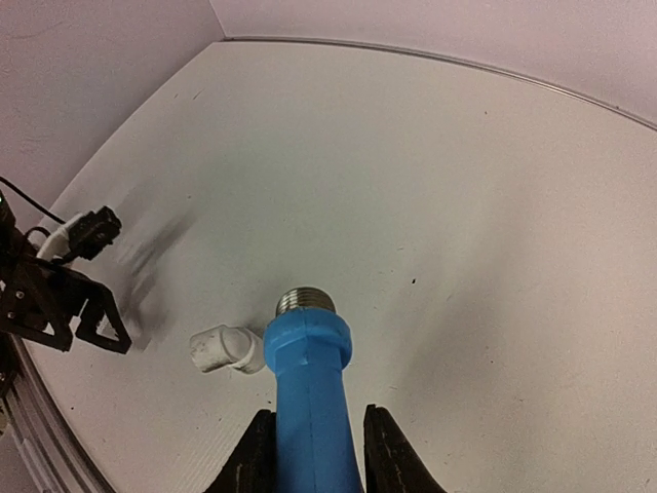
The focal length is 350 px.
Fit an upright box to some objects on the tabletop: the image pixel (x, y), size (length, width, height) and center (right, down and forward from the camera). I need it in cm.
white PVC pipe elbow: [240, 349], [5.4, 3.2, 5.1], [-8.6, 9.3, 28.7] cm

